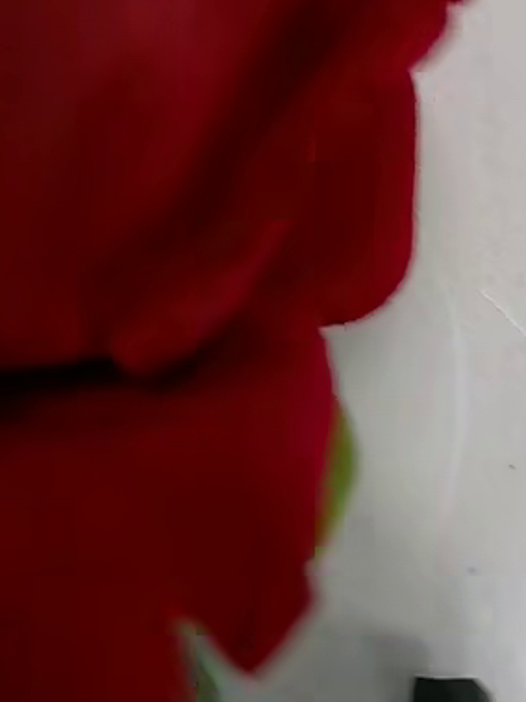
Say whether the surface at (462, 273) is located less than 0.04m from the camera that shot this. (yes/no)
No
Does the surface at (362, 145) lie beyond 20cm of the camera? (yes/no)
No
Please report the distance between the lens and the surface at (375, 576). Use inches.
I'd say 3.9in.
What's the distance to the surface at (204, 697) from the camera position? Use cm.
It's about 10.6cm away.
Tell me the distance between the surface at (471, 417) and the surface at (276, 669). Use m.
approx 0.046m
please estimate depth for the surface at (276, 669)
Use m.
0.104m.
